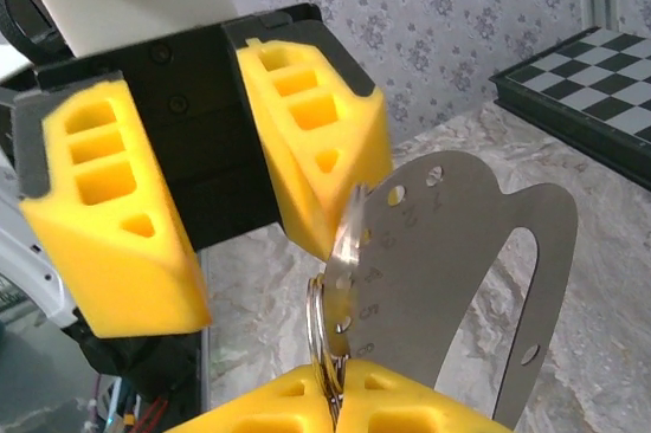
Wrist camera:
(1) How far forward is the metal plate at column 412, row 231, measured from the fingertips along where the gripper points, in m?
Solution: 0.030m
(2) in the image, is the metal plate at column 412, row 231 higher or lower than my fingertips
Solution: higher
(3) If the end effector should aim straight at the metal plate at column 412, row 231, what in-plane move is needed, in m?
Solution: 0.019m to the right, 0.020m up
